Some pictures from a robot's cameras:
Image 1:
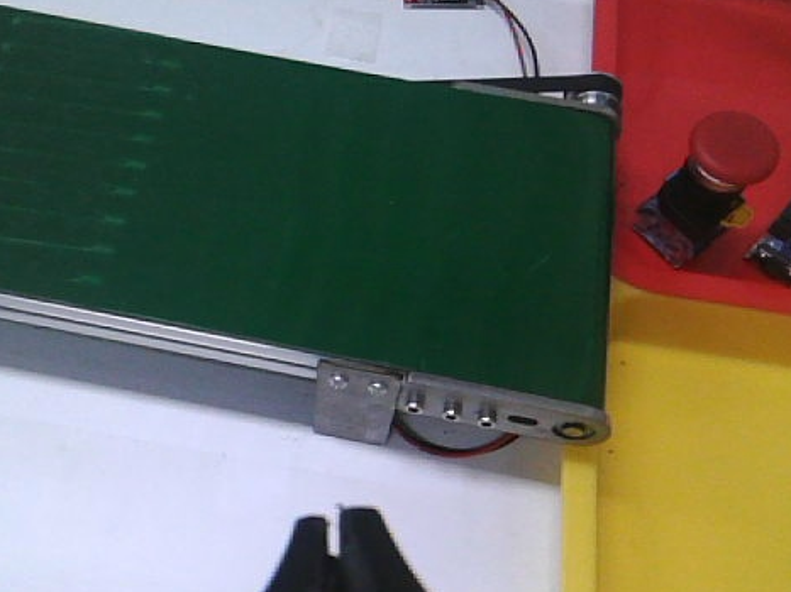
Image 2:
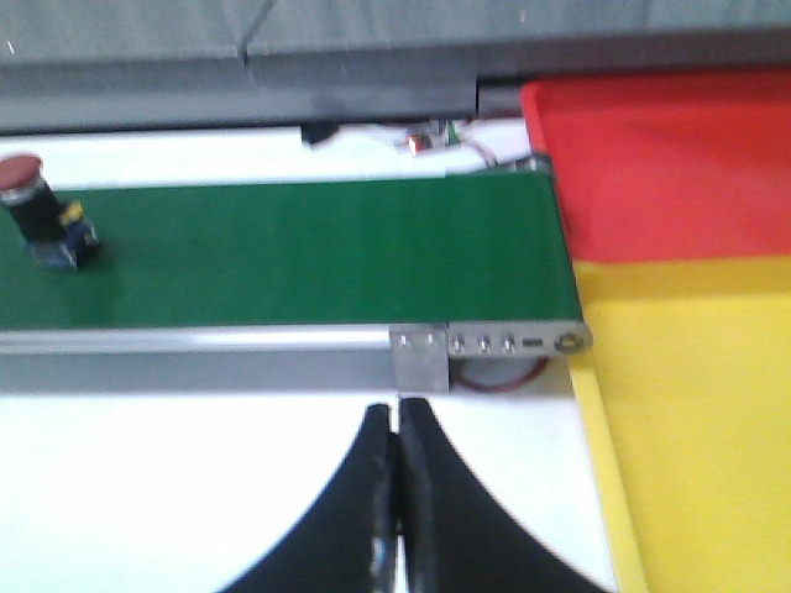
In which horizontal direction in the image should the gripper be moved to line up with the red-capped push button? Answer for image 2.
Left.
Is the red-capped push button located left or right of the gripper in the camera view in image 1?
Right.
